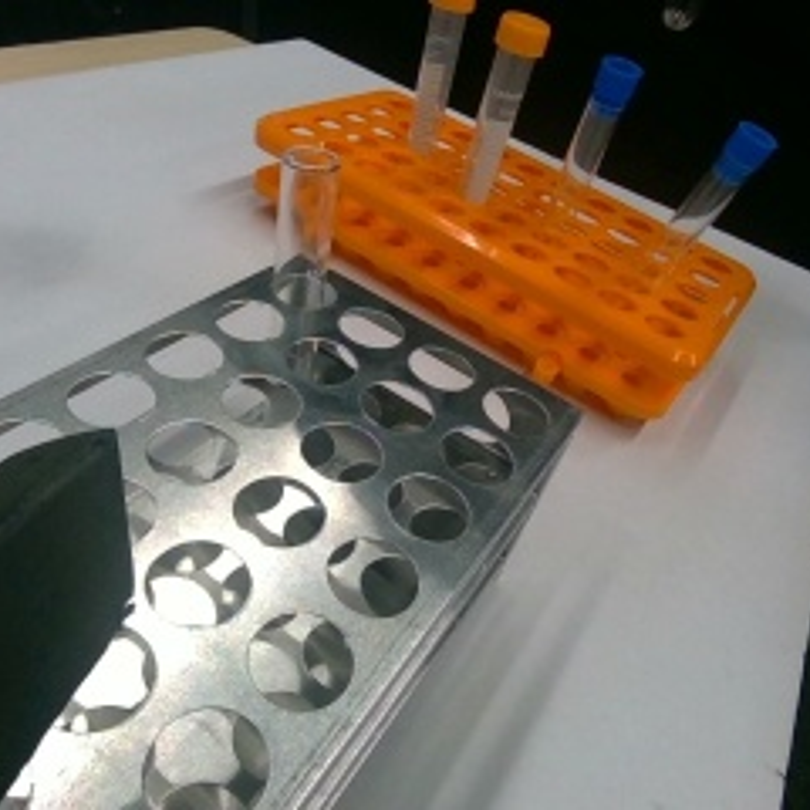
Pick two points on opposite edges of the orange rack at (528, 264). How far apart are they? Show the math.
Physical size ~ 23.8 cm
Edge pixels: (257, 124), (709, 359)
Size in pixels = sqrt((709 - 257)**2 + (359 - 124)**2) = 509 px
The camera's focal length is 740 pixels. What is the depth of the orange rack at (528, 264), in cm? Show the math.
Depth = focal length * physical size / size in pixels = 740 * 23.8 / 509 = 34.6 cm
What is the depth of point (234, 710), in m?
0.117
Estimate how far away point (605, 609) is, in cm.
24.9
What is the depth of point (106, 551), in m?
0.079
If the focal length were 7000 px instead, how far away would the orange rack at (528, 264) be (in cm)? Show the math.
Depth = focal length * physical size / size in pixels = 7000 * 23.8 / 509 = 327.3 cm
